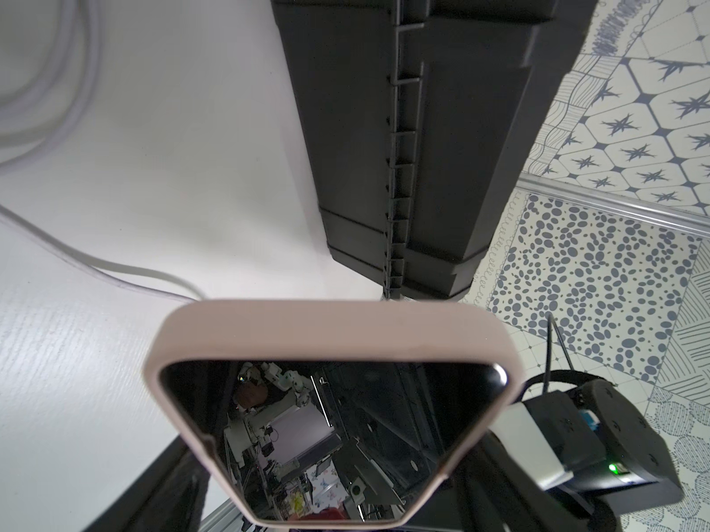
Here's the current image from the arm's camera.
- What distance separates the point at 140,207 from the point at 343,139? Answer in centimeters.
- 15.1 centimetres.
- Of the point at 573,326 and the point at 140,207, which one is farther from the camera?
- The point at 573,326.
- Can you tell how far the point at 678,442 is from the camera? Answer in centimeters.
- 63.4 centimetres.
- Who's closer to the camera, the point at 562,238 or the point at 201,218?
- The point at 201,218.
- Compare the depth of the point at 561,412 and the point at 343,139. Which is farther?
- The point at 343,139.
